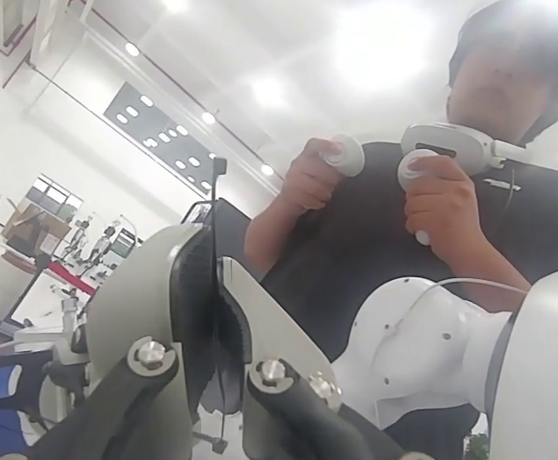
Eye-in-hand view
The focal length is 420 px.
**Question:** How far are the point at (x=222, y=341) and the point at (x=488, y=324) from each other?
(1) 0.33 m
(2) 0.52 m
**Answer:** 1

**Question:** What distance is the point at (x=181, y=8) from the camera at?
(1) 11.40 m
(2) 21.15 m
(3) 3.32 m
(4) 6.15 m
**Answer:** 4

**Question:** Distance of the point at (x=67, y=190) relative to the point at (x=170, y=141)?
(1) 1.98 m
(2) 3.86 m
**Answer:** 1

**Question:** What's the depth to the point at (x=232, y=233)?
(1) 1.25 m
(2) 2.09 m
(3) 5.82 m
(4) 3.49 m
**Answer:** 2

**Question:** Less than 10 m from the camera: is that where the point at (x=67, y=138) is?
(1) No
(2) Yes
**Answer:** 2

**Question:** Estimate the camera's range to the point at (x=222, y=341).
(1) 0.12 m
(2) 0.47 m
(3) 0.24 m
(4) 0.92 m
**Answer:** 1

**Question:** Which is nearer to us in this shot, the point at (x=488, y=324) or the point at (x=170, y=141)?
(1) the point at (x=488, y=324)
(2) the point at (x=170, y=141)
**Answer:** 1

